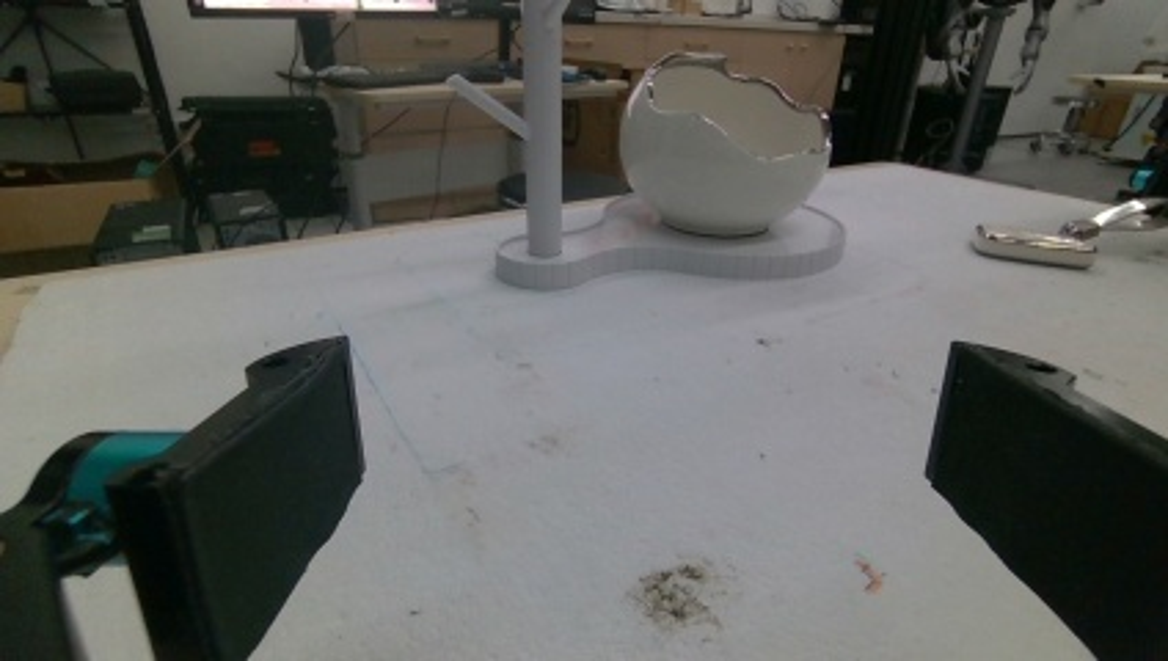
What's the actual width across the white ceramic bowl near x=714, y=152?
123 mm.
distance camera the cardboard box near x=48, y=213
1851 mm.
